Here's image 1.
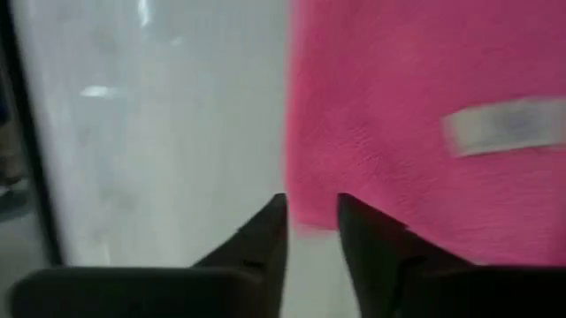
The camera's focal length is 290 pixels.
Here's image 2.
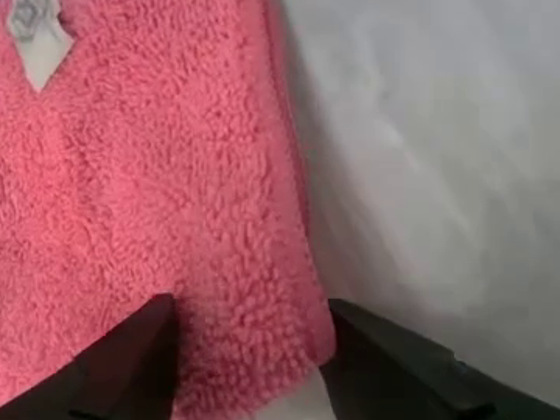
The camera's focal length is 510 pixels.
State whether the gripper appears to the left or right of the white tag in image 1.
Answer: left
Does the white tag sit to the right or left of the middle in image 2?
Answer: left
